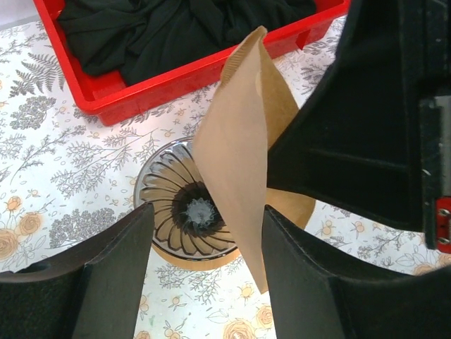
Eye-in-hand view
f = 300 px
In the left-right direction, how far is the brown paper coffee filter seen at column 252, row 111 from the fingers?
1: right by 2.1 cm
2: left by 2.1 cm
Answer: 1: right by 2.1 cm
